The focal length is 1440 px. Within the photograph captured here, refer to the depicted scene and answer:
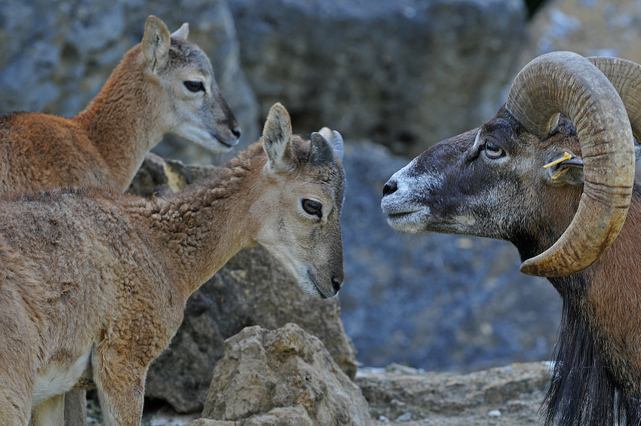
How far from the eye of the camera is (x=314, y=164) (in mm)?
12578

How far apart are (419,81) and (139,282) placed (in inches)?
1264

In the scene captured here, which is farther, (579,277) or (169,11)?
(169,11)

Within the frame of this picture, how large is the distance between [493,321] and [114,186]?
1510 cm

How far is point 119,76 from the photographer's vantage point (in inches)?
667

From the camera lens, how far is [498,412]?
15.8 metres

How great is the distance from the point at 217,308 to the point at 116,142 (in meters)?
2.20

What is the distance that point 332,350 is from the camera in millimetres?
15648

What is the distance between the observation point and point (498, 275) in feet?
99.1

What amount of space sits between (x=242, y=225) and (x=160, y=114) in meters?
5.00

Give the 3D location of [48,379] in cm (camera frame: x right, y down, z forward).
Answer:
(-192, 118, 1017)

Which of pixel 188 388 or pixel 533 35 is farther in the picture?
pixel 533 35

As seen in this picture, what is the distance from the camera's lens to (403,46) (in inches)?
1636

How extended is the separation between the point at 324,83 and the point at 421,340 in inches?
555

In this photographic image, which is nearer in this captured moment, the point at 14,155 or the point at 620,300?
the point at 620,300

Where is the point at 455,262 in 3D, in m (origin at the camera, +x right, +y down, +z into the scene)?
(2.89, 1.07, 30.92)

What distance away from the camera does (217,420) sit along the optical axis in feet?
38.7

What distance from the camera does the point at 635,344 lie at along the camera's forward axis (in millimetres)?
10836

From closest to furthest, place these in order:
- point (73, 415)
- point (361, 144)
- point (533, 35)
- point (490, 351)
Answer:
point (73, 415) < point (490, 351) < point (361, 144) < point (533, 35)

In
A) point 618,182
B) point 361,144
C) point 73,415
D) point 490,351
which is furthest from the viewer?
point 361,144

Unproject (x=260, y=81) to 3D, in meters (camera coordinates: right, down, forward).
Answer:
(-1.70, -3.72, 40.87)

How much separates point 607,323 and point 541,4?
156 feet

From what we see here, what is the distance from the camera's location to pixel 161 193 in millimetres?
16406
